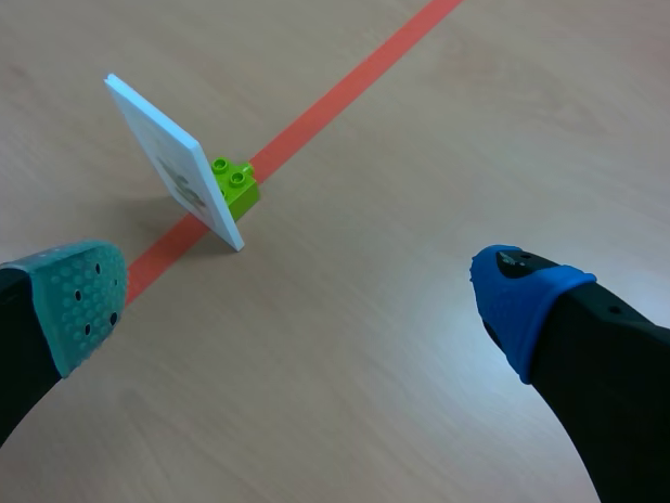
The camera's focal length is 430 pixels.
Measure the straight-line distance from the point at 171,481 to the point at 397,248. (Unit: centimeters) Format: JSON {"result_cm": 17.9}
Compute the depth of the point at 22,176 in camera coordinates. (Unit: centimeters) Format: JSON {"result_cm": 29.8}
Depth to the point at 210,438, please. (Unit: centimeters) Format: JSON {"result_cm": 22.6}
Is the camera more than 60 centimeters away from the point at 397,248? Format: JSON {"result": false}
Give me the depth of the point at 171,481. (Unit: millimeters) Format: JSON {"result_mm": 218}
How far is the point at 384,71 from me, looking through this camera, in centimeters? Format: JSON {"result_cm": 32.7}
